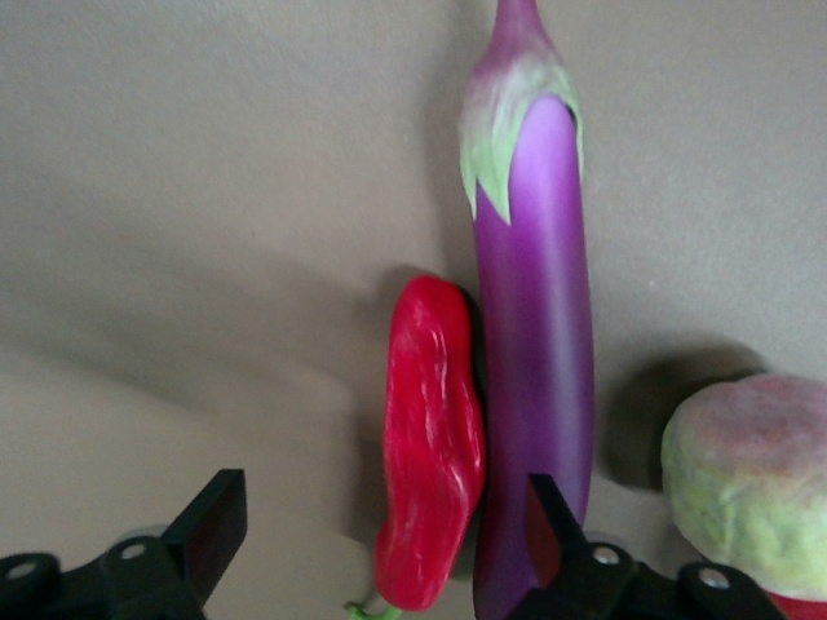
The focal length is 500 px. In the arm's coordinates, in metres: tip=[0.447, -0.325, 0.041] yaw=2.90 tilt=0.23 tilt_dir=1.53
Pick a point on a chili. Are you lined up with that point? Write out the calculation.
Chili: pixel (429, 454)
Spot straight below the gripper: (386, 472)
Error right in the image ≈ 0.015 m
Error up in the image ≈ 0.009 m
Image right, in the arm's axes = (cos(yaw), sin(yaw)) = (cos(2.90), sin(2.90)) = (-0.971, 0.239)
Image up, in the arm's axes = (-sin(yaw), cos(yaw)) = (-0.239, -0.971)
Move = error right × image right + error up × image up = 0.015 × (-0.971, 0.239) + 0.009 × (-0.239, -0.971) = (-0.017, -0.005) m
Goal = tip + move = (0.447, -0.325) + (-0.017, -0.005) = (0.430, -0.330) m
Length of the move = √((-0.017)² + (-0.005)²) = 0.018 m
Lined up (within 0.02 m)? 0.018 < 0.02, so yes
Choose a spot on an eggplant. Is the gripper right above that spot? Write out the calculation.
Eggplant: pixel (535, 363)
Spot straight below the gripper: (386, 472)
Error right in the image ≈ 0.050 m
Error up in the image ≈ 0.044 m
Image right, in the arm's axes = (cos(yaw), sin(yaw)) = (cos(2.90), sin(2.90)) = (-0.971, 0.239)
Image up, in the arm's axes = (-sin(yaw), cos(yaw)) = (-0.239, -0.971)
Move = error right × image right + error up × image up = 0.050 × (-0.971, 0.239) + 0.044 × (-0.239, -0.971) = (-0.059, -0.031) m
Goal = tip + move = (0.447, -0.325) + (-0.059, -0.031) = (0.388, -0.356) m
Length of the move = √((-0.059)² + (-0.031)²) = 0.067 m
Lined up (within 0.02 m)? 0.067 ≥ 0.02, so no
